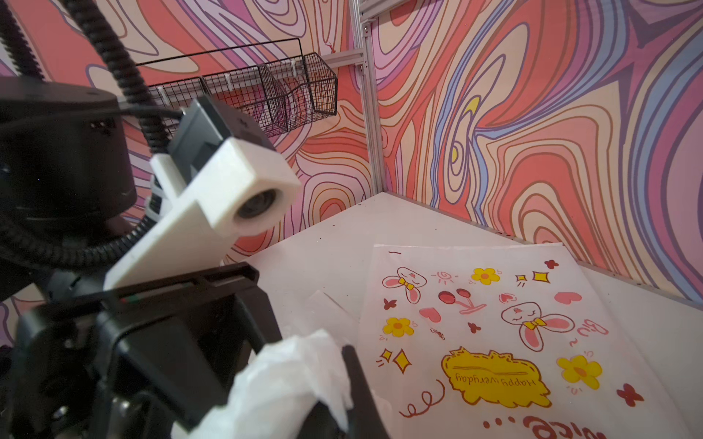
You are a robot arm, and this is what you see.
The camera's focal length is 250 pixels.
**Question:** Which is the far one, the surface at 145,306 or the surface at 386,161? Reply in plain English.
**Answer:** The surface at 386,161 is more distant.

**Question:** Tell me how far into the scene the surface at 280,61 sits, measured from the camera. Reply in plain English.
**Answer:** 57.6 cm, roughly.

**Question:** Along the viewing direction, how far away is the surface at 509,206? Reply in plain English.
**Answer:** Somewhere near 51.5 cm.

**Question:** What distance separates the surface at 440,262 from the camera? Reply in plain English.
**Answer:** That's 47.1 cm.

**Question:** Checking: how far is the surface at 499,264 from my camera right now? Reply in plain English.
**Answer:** I'd say 42.8 cm.

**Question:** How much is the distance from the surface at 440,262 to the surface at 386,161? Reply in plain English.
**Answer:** Estimated: 42.3 cm.

